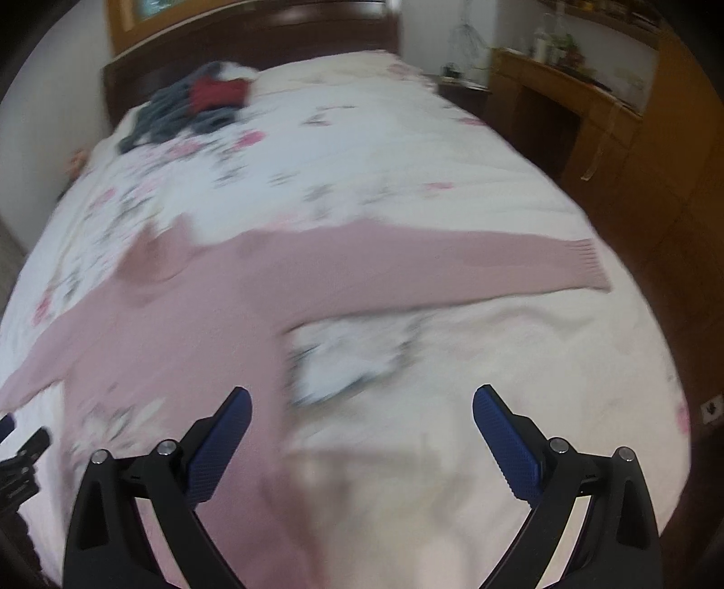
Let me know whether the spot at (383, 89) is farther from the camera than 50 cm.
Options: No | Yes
Yes

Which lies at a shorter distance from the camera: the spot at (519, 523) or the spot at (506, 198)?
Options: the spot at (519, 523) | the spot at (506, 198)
the spot at (519, 523)

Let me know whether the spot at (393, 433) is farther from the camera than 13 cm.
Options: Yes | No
Yes

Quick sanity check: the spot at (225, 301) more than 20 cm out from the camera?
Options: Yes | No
Yes

